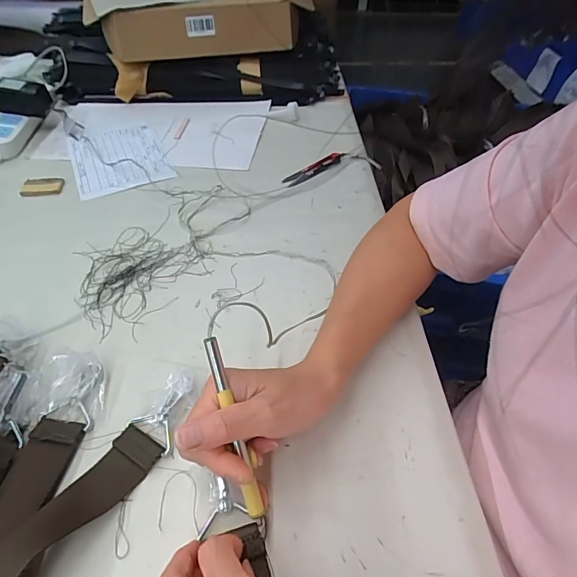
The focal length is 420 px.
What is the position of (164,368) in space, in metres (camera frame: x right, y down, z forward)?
(-0.117, 0.076, 0.395)

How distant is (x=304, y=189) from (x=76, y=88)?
1.785 ft

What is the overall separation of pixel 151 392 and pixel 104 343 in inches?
3.36

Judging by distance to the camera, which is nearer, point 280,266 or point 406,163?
point 280,266

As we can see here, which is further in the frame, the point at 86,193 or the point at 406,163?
the point at 406,163

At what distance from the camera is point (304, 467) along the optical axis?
329 mm

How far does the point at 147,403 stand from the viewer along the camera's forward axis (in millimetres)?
365

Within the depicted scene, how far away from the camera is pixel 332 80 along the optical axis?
34.55 inches

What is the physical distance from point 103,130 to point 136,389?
0.54 meters

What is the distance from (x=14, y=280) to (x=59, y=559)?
0.34 meters

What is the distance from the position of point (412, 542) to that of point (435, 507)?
30mm

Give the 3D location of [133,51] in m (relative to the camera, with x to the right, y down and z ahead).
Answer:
(-0.294, -0.448, 0.790)

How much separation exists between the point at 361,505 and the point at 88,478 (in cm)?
20.7

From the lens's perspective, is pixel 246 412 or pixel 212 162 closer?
pixel 246 412

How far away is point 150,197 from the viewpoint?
59.5 centimetres

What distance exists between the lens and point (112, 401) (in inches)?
14.60

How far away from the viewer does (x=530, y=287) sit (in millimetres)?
308

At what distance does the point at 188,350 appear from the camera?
411 mm

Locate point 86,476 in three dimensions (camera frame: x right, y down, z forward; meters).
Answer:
(-0.154, 0.144, 0.319)

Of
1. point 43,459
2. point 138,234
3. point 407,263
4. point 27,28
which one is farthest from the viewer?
point 27,28

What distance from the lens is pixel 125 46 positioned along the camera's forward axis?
2.580 ft

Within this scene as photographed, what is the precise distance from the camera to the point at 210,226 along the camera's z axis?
0.54 m

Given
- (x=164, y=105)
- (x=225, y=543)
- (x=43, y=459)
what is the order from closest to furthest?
(x=225, y=543)
(x=43, y=459)
(x=164, y=105)
